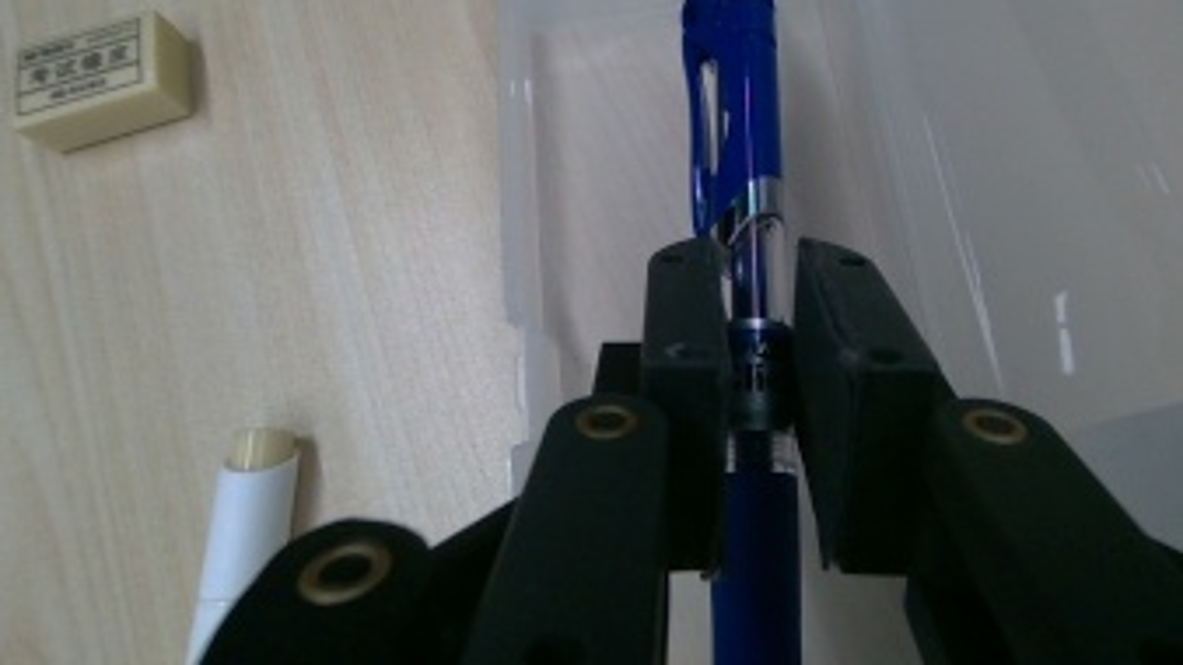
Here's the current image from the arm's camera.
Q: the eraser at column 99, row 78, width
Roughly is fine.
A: That'd be about 2 cm.
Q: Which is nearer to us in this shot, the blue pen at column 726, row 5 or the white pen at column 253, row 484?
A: The blue pen is in front.
